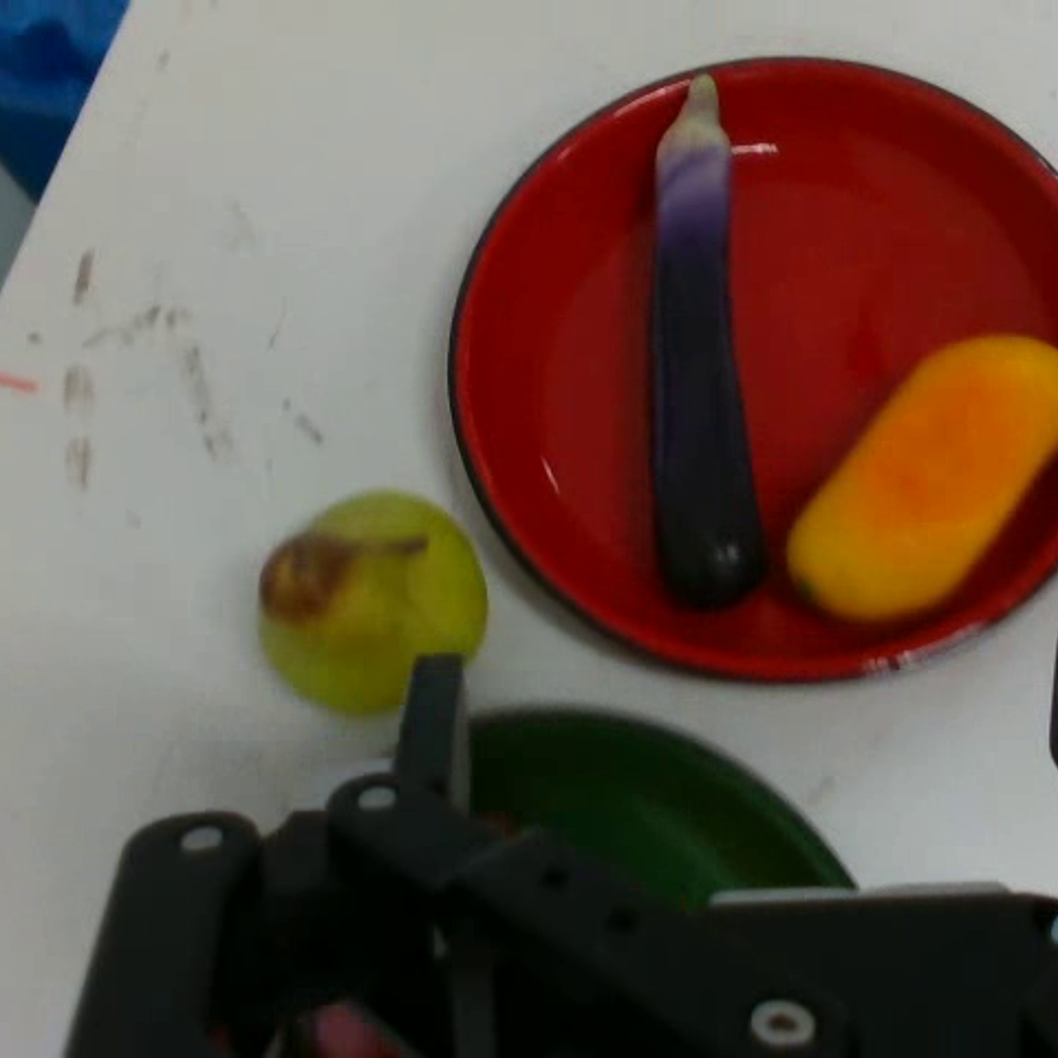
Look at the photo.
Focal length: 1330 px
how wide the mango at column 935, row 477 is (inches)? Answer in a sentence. The mango at column 935, row 477 has a width of 2.2 in.
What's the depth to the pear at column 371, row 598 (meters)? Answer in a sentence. The estimated depth of the pear at column 371, row 598 from the camera is 0.415 m.
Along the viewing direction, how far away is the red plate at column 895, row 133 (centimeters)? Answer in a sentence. From the lens, the red plate at column 895, row 133 is about 51.9 cm away.
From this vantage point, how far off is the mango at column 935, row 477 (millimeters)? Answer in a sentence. The range from the camera to the mango at column 935, row 477 is 438 mm.
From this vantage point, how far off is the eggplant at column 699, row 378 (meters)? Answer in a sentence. From where the picture was taken, the eggplant at column 699, row 378 is about 0.466 m away.
